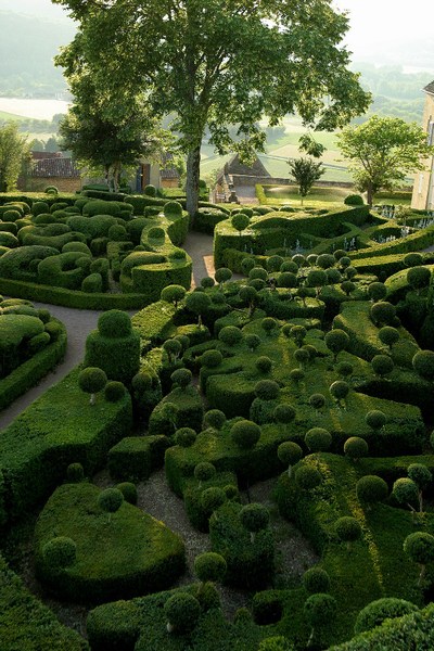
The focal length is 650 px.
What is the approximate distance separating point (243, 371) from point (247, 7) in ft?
82.8

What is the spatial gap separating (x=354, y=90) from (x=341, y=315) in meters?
17.1

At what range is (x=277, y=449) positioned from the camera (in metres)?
16.0

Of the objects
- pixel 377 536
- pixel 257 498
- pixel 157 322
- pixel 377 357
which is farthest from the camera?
pixel 157 322

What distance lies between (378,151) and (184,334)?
101 ft

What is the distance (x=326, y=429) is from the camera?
1656cm

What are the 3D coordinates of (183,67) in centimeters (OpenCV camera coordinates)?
(-183, -1428, 3619)

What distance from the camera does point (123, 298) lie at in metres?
26.5

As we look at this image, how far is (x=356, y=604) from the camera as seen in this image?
11789mm

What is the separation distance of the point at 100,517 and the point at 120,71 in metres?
27.1

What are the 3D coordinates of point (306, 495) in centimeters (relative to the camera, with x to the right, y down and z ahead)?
(198, 376, 1445)

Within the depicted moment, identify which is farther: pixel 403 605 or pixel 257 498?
pixel 257 498

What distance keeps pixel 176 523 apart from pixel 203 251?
22846mm

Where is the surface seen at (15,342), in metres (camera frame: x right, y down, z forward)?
(-6.34, 0.53, 20.56)

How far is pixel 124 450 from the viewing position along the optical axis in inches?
634

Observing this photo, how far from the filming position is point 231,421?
56.3 ft

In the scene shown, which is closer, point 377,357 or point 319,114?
point 377,357

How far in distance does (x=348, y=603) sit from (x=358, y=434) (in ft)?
17.3

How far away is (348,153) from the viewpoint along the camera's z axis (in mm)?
47656

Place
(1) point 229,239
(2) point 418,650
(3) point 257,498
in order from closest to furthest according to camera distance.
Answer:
(2) point 418,650
(3) point 257,498
(1) point 229,239

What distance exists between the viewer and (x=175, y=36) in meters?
33.3

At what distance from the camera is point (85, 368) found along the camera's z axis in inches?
737

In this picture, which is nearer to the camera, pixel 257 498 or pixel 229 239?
pixel 257 498
